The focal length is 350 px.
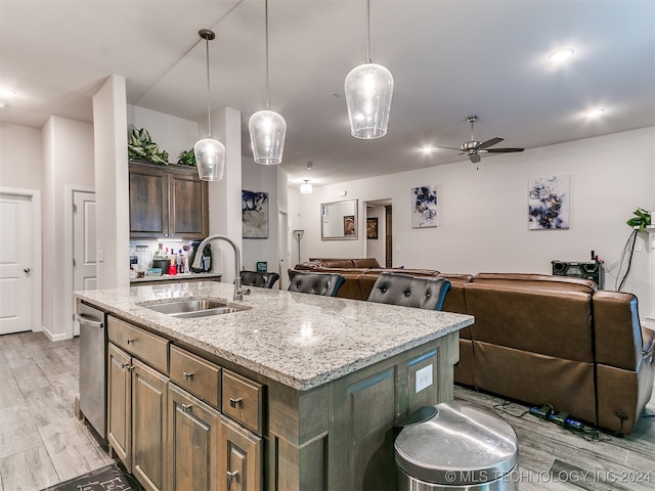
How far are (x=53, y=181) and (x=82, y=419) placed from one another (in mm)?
3537

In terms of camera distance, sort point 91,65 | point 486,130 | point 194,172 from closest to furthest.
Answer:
point 91,65
point 194,172
point 486,130

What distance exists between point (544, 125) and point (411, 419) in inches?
212

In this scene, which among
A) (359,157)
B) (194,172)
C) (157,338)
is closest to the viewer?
(157,338)

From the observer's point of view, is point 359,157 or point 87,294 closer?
point 87,294

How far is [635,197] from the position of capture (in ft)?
17.3

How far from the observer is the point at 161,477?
1.49m

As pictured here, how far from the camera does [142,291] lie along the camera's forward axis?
2553mm

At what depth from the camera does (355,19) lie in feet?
8.76

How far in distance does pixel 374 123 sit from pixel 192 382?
1.56m

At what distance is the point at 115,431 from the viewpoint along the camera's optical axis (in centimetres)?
193

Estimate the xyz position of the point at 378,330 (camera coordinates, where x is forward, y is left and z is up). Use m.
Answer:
(1.30, -0.19, -0.32)

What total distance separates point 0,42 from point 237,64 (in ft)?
6.39

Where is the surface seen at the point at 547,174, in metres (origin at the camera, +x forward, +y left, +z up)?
(6.12, -3.87, 1.25)

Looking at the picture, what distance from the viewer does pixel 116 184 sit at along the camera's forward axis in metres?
3.48

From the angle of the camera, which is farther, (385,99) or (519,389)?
(519,389)

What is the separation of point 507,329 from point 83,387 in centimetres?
301

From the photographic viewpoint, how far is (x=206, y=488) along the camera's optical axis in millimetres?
1223

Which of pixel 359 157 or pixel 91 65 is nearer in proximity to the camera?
pixel 91 65

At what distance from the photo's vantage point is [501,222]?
21.9 ft

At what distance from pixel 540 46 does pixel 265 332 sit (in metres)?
3.45

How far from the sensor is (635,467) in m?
1.90

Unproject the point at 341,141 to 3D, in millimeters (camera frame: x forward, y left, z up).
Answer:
(5801, -231, 1734)
